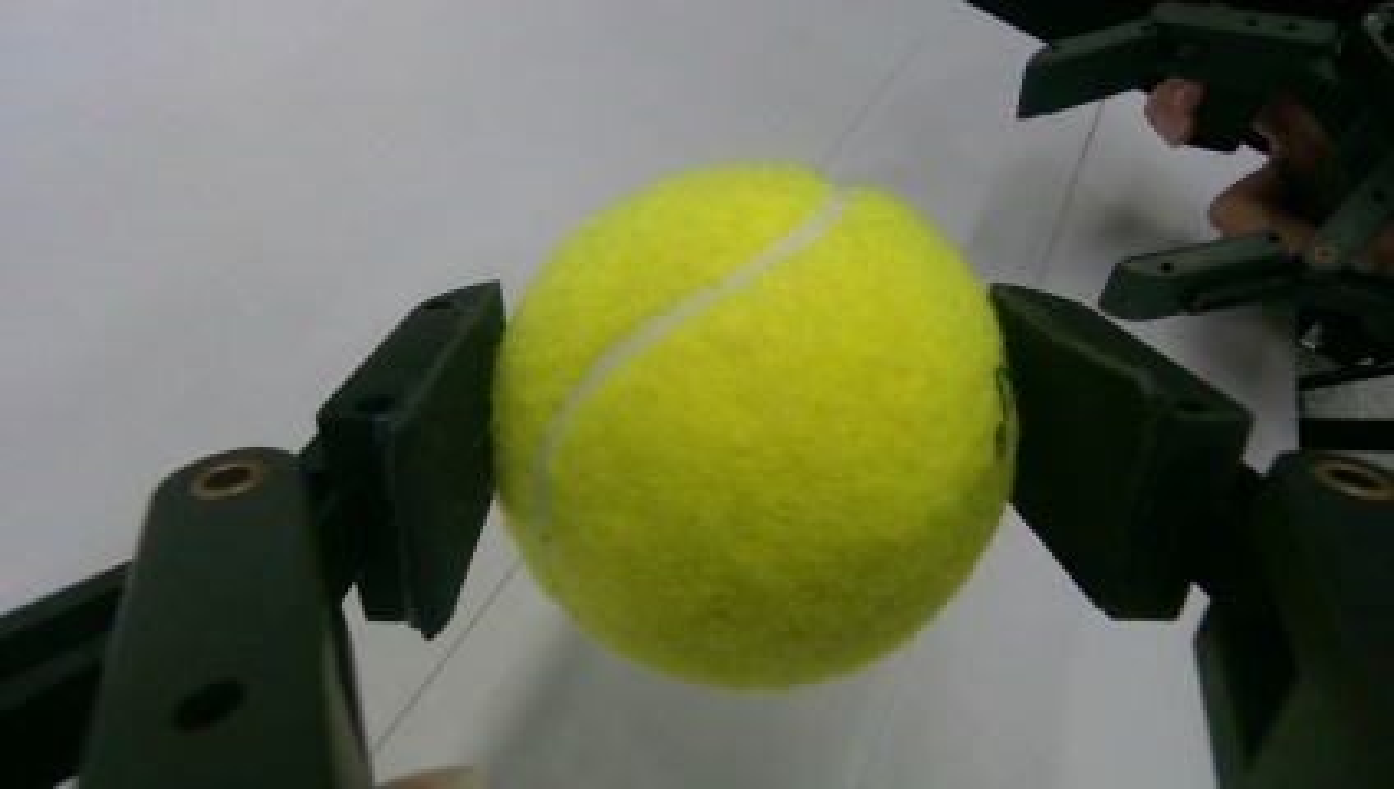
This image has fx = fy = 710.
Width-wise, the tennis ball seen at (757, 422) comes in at 2.5in.
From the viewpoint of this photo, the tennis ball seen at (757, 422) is 3.0in away.
